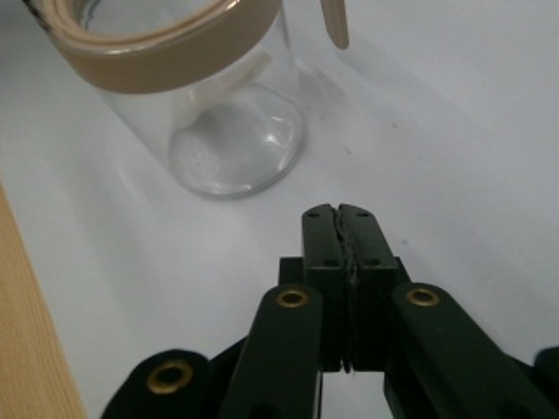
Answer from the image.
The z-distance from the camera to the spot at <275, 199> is 18 centimetres.
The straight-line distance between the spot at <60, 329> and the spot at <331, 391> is 12 centimetres.
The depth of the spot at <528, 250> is 15 centimetres.
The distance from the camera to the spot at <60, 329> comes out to 18 centimetres.
